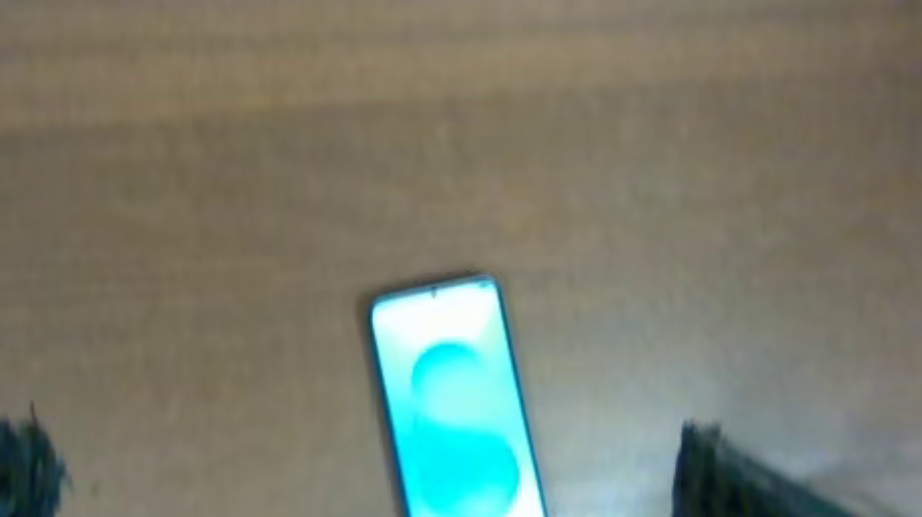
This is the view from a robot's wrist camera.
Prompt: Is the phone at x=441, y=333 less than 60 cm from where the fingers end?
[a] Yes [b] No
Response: a

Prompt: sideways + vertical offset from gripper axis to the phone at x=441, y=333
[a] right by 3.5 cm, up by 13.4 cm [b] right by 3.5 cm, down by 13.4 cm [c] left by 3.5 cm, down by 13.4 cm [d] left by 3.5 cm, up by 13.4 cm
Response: b

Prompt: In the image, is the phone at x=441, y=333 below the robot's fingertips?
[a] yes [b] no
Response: b

